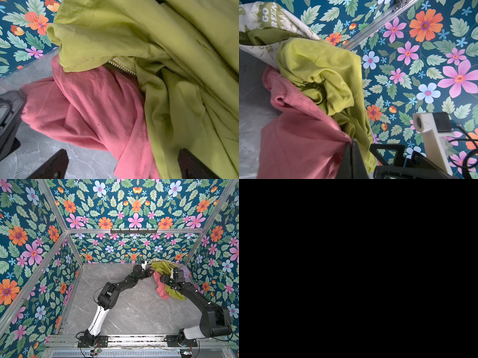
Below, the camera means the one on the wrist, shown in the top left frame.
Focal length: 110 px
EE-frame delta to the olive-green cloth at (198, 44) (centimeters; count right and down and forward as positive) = (+7.4, -7.5, +5.2)
